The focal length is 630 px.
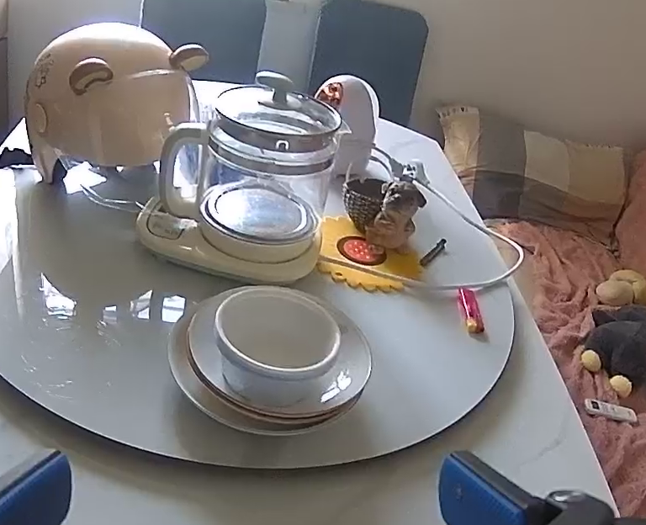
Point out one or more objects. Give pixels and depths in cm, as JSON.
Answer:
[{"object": "white bowl", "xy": [276, 340], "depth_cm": 62.8}, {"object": "red lighter", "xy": [471, 310], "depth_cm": 85.3}, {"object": "small figurine", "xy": [393, 209], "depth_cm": 88.6}, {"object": "cream bear-shaped appliance", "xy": [110, 99], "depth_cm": 78.4}, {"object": "round turntable", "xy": [56, 322], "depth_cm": 66.6}]

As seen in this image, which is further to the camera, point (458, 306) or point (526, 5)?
point (526, 5)

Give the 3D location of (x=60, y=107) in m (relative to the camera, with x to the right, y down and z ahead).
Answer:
(-0.344, -0.214, 0.787)

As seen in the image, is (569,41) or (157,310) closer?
(157,310)

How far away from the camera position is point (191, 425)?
1.954 feet

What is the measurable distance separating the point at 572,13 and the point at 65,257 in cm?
186.3

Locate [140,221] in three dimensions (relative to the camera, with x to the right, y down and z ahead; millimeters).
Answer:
(-235, -55, 811)

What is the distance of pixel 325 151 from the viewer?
74.0 cm

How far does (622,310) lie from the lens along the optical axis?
5.238ft

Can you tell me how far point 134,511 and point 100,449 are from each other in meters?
0.077

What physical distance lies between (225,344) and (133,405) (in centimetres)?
11.5

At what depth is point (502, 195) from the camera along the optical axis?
6.602ft

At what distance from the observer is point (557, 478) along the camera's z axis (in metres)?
0.671

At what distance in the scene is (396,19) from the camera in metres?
1.919

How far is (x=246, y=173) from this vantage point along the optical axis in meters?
0.719

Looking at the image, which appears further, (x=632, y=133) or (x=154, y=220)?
(x=632, y=133)

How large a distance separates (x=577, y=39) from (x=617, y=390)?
4.028 ft

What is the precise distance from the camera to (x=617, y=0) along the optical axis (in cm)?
191.0
